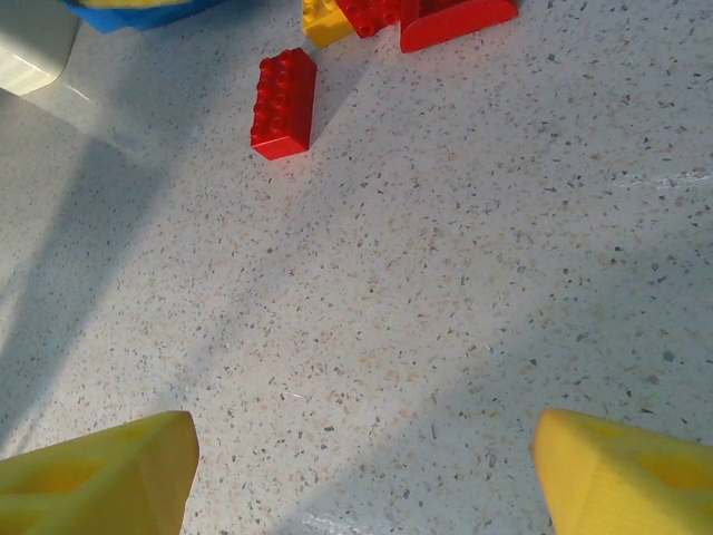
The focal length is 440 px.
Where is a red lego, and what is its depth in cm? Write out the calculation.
Position in the image: (281, 128)
Edge pixels: (277, 157), (290, 51)
Size in the image = sqrt((290 - 277)^2 + (157 - 51)^2) = 107 px
Physical size: about 6.5 cm
Depth = focal length * physical size / size in the image = 440 * 6.5 / 107 = 26.7 cm
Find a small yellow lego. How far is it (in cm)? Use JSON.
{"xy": [325, 25], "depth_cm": 27.2}
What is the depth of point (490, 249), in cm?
20.0
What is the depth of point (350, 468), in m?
0.207
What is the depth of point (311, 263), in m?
0.248
